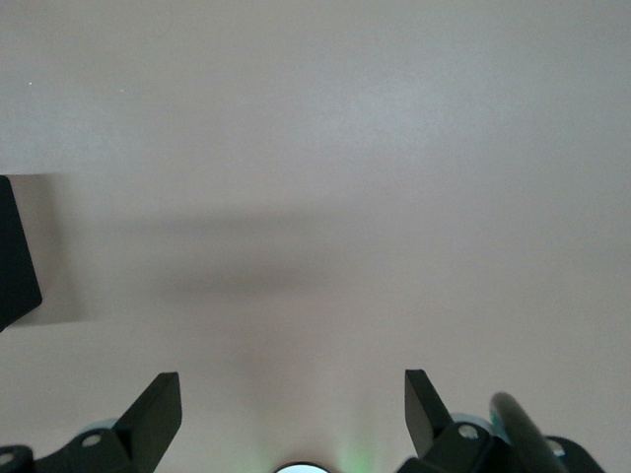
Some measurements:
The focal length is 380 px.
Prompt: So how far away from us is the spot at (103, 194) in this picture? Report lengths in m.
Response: 0.606 meters

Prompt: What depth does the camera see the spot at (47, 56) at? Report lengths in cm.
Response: 56.3 centimeters

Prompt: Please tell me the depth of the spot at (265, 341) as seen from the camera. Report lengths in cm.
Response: 65.3 centimeters

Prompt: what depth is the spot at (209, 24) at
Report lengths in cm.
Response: 54.6 centimeters

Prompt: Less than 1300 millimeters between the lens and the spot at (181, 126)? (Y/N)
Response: Y

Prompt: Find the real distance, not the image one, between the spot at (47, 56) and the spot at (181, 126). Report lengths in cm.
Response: 22.0 centimeters

